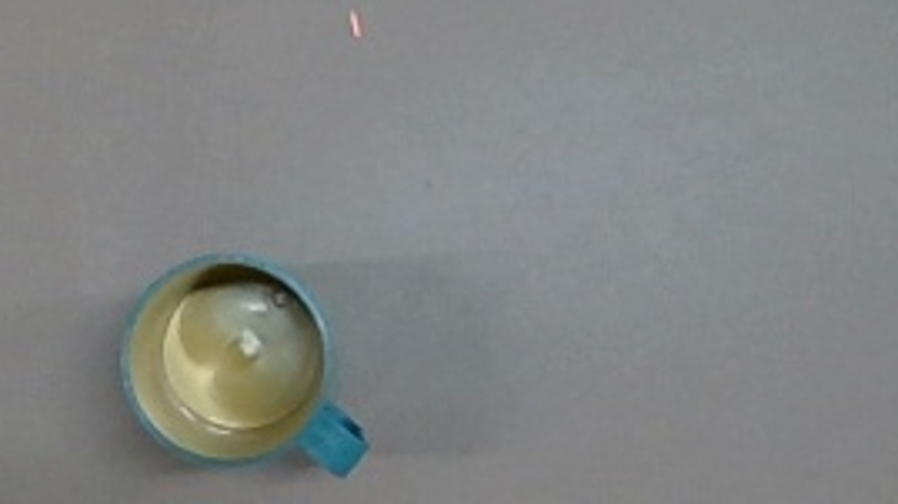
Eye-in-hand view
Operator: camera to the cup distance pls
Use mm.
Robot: The camera is 591 millimeters from the cup.
